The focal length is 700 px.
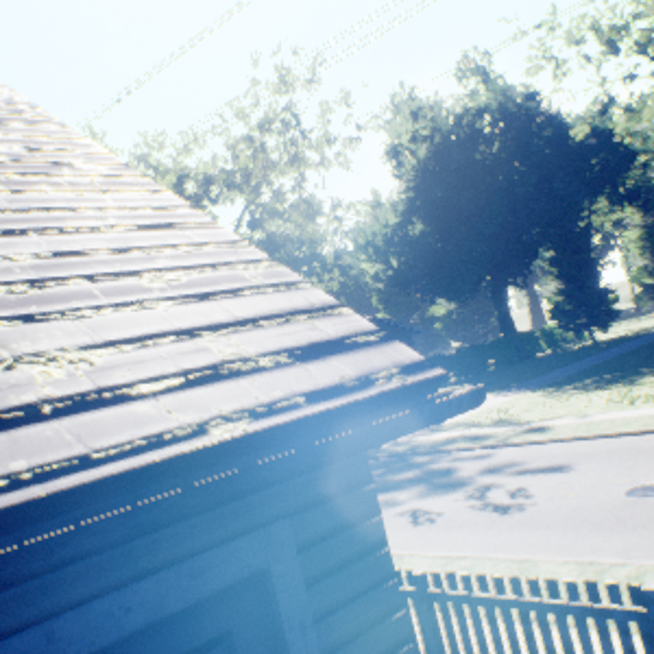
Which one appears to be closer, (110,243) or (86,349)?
(86,349)

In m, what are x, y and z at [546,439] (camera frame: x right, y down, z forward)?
(6.31, 3.22, 20.08)

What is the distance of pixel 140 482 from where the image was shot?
2.63m

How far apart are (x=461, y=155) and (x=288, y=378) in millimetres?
54925

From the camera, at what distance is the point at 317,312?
13.7 feet

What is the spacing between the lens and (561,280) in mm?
62072

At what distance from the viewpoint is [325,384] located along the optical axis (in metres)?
3.43

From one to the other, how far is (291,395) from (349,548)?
87 cm

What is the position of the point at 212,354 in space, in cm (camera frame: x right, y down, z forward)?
(-56, 13, 343)

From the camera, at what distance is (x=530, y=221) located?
57.8m

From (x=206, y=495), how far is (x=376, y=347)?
5.44 ft

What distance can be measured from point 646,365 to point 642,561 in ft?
88.3

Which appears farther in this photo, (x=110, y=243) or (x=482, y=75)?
(x=482, y=75)

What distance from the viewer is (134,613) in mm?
2721

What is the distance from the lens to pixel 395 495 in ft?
58.7

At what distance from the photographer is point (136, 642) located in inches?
108

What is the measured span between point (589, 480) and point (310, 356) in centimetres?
1274

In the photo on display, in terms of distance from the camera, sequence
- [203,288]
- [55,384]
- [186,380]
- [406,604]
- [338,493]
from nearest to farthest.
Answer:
[55,384] → [186,380] → [338,493] → [203,288] → [406,604]

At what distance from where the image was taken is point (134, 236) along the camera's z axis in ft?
15.0

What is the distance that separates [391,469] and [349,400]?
1912 cm

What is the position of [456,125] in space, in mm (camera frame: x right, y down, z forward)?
(9656, -15017, 51470)

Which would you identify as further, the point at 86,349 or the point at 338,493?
the point at 338,493

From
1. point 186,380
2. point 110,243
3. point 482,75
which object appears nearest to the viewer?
point 186,380
